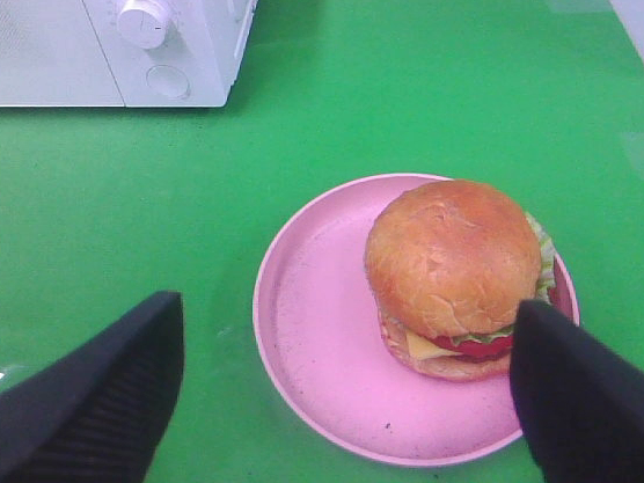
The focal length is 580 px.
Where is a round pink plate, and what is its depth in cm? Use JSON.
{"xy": [319, 335], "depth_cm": 38.3}
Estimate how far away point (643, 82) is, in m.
0.558
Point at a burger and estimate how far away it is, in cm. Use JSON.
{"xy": [452, 263], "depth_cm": 30.8}
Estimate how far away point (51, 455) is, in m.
0.060
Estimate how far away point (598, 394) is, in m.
0.093
